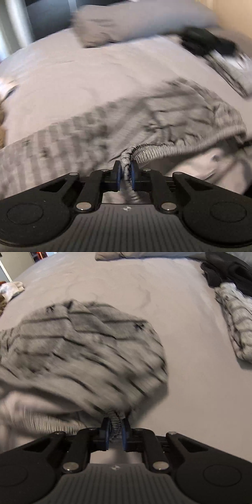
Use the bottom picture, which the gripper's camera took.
Give the depth of the spot at pixel (18, 285) relative to the camera. [inches]

21 inches

Work out how far the grey bed sheet at pixel (190, 390) is from the spot at pixel (195, 329). [inches]

5 inches

At what distance from the camera does the grey bed sheet at pixel (190, 390) appear? [inches]

8 inches

How far back from the lens is the spot at pixel (195, 329)? [inches]

11 inches

Check whether the distance from the camera to the spot at pixel (212, 339) is below 5 inches. True or false?

False

Tell me the distance from the viewpoint to the spot at pixel (244, 414). [inches]

7 inches

How far away from the viewer does the spot at pixel (157, 332) sit? [inches]

11 inches

